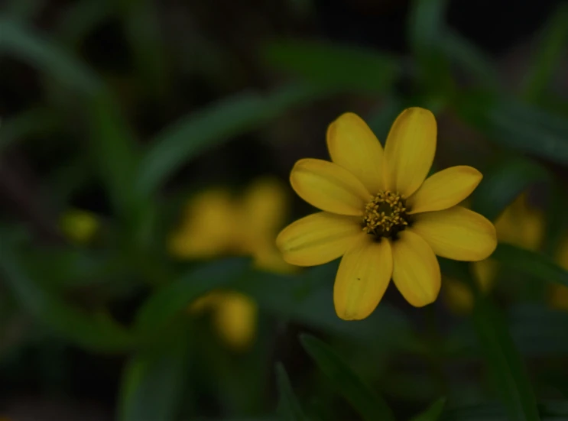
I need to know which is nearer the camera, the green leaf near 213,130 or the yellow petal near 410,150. yellow petal
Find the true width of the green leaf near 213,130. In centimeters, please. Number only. 0.9
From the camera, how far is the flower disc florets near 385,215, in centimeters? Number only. 14.0
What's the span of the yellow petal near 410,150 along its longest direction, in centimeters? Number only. 1.3
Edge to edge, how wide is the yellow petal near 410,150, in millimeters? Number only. 7
